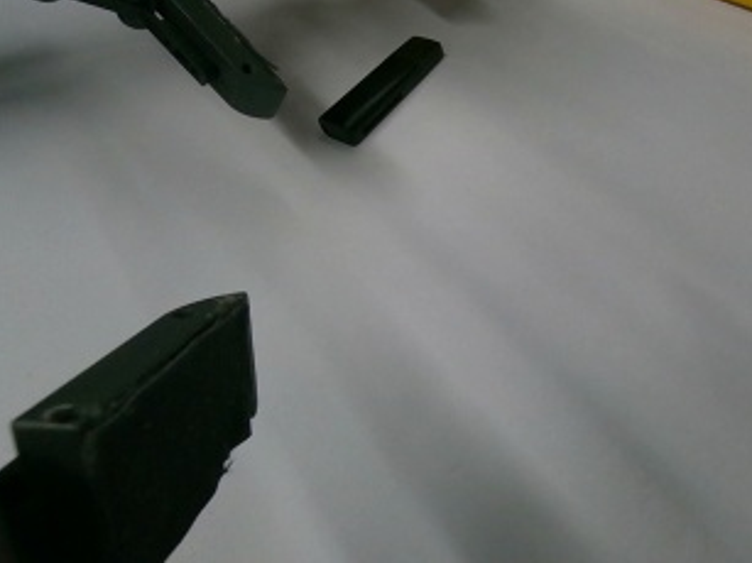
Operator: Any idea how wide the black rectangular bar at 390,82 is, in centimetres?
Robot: 1.9
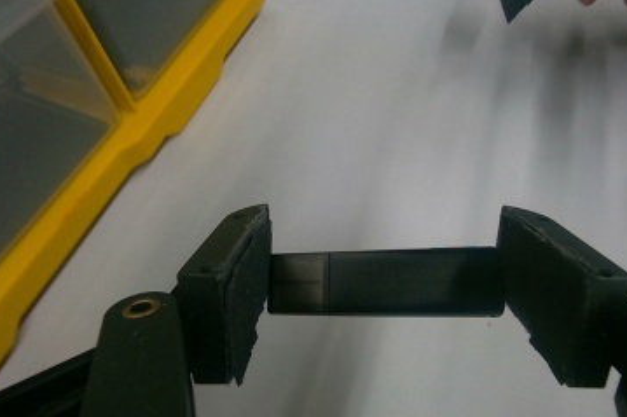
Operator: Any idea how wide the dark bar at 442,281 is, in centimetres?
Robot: 1.4
